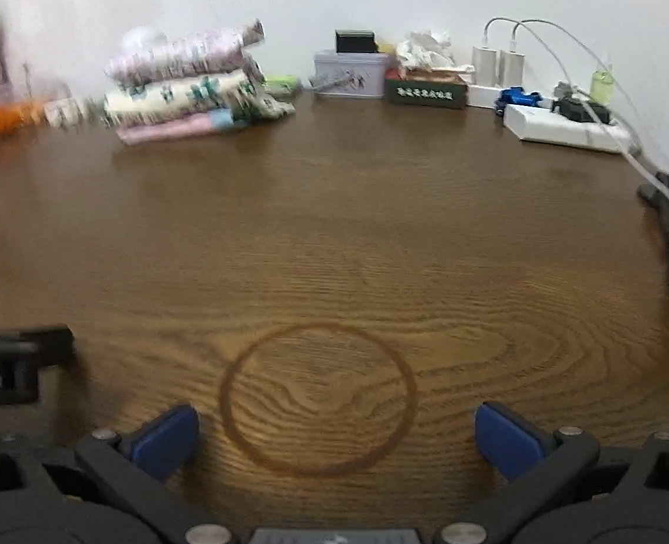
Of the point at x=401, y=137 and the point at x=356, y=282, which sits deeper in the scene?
The point at x=401, y=137
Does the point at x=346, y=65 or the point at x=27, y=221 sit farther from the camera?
The point at x=346, y=65
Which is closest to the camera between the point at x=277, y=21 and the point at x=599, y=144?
The point at x=599, y=144
